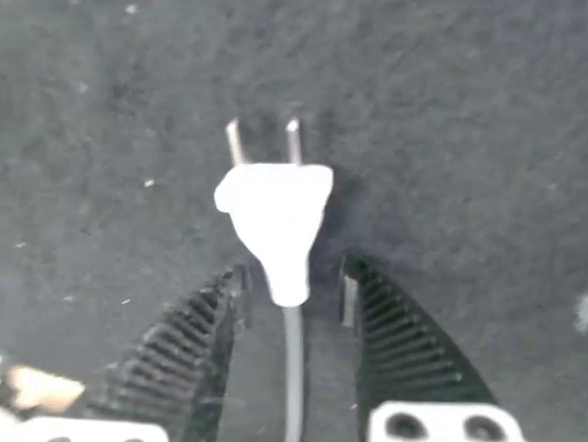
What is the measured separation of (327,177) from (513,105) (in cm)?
4.1

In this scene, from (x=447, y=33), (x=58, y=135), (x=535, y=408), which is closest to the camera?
(x=447, y=33)

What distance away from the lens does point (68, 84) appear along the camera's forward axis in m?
0.106

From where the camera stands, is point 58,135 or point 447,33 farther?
point 58,135

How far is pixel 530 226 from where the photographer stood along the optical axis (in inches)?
4.26

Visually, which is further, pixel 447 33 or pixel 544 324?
pixel 544 324

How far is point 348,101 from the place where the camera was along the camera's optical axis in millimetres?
99

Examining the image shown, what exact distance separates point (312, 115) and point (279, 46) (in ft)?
0.052

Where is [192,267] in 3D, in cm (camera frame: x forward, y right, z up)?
(12.9, -2.8, -1.3)

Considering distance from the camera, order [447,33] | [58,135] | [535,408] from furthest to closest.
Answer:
1. [535,408]
2. [58,135]
3. [447,33]

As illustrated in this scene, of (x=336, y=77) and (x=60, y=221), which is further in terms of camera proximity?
(x=60, y=221)

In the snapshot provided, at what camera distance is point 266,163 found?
0.109 meters

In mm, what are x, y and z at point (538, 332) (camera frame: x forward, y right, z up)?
(124, 64, -29)

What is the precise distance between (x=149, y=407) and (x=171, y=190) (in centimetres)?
5.4

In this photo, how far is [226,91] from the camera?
10.2 cm

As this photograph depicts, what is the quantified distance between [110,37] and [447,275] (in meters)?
0.096

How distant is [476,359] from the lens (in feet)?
0.433

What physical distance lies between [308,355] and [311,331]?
0.010m

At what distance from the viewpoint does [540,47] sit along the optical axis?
8.8 centimetres

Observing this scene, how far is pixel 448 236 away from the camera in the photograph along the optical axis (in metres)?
0.113

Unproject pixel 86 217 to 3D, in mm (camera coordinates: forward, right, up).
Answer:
(126, -56, 1)

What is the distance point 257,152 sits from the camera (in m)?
0.108

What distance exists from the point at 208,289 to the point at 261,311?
1.02 inches
